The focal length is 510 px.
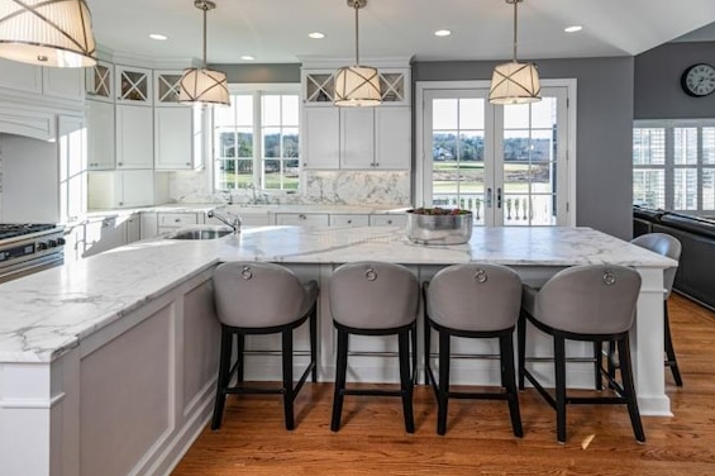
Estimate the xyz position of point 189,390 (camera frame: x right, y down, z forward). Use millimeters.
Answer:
(-805, 730, 2471)

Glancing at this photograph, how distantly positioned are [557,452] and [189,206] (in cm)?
463

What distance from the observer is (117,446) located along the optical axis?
1.77 meters

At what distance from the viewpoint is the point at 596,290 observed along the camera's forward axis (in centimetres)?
233

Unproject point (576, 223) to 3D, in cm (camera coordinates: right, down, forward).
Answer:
(241, -16, 559)

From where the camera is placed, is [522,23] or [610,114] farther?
[610,114]

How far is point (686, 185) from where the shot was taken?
7.70 metres

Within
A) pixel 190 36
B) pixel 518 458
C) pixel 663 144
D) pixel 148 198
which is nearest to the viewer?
pixel 518 458

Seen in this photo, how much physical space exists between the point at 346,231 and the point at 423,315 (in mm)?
988

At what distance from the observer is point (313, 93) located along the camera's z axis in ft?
18.4

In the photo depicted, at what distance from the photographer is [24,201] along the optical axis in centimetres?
437

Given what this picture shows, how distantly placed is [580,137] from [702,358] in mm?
2826

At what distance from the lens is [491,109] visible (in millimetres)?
5622

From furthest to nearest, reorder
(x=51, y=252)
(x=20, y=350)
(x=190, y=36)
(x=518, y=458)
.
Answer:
(x=190, y=36) → (x=51, y=252) → (x=518, y=458) → (x=20, y=350)

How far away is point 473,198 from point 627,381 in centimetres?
353

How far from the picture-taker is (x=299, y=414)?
8.95ft

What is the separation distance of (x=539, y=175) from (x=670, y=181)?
11.3 feet

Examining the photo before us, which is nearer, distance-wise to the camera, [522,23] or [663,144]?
[522,23]

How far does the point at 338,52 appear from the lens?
5.35 metres

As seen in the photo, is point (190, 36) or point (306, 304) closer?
point (306, 304)

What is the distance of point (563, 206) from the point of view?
5.62 meters

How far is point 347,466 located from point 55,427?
4.15 ft

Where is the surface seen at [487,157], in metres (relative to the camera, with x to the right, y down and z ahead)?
(1.46, -0.90, 5.69)
